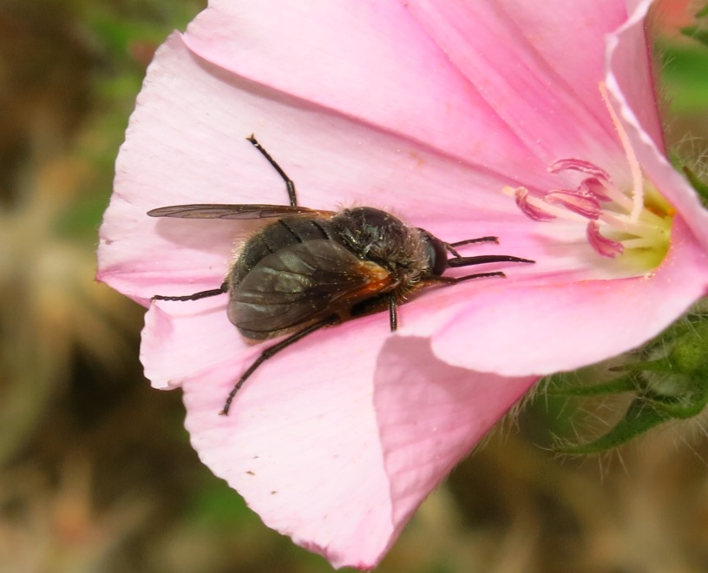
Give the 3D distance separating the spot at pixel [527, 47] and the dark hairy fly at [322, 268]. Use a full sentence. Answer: The vector from the spot at pixel [527, 47] to the dark hairy fly at [322, 268] has a length of 13 mm.
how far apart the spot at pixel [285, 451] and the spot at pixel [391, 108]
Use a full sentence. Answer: The distance of the spot at pixel [285, 451] from the spot at pixel [391, 108] is about 16 mm.
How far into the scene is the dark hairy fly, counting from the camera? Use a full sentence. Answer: Seen from the camera, the dark hairy fly lies at a depth of 61 mm.
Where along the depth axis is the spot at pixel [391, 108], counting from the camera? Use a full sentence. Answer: The camera is separated from the spot at pixel [391, 108] by 64 mm.
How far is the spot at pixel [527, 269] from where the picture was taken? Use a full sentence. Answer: The camera is separated from the spot at pixel [527, 269] by 63 mm.
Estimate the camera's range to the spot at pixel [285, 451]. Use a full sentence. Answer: Along the camera's viewing axis, the spot at pixel [285, 451] is 60 mm out.
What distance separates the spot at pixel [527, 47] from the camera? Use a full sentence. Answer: The camera sees the spot at pixel [527, 47] at a depth of 61 mm.
